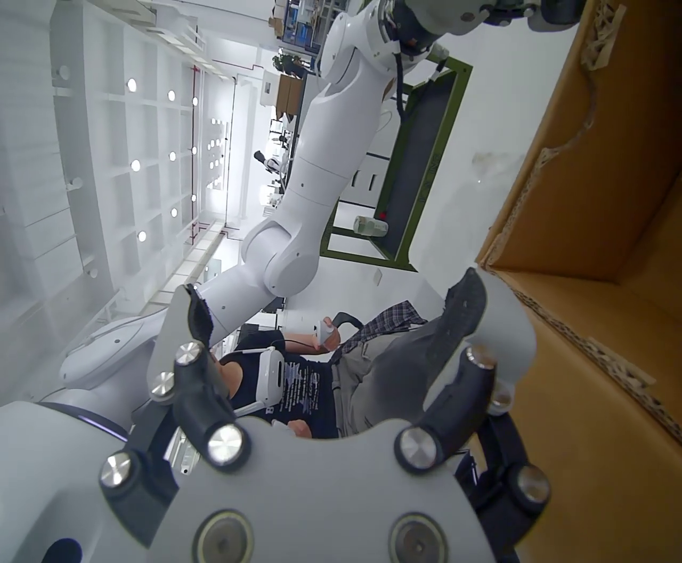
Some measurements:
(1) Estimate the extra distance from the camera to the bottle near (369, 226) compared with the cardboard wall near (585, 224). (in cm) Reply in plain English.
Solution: 91.0 centimetres, approximately.
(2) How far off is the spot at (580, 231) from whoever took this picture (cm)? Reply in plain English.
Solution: The camera is 19.7 centimetres from the spot at (580, 231).
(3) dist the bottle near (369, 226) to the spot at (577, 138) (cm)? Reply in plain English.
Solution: 95.3 centimetres or so.
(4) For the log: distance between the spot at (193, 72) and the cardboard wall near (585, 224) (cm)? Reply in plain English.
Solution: About 843.0 centimetres.
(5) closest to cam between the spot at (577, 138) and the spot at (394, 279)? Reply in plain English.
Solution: The spot at (577, 138) is nearer the lens.
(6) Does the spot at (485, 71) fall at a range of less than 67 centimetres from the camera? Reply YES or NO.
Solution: YES
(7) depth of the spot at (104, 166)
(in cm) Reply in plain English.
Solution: Roughly 425.7 centimetres from the viewpoint.
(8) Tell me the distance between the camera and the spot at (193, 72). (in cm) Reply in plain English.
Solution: 599.7 centimetres or so.
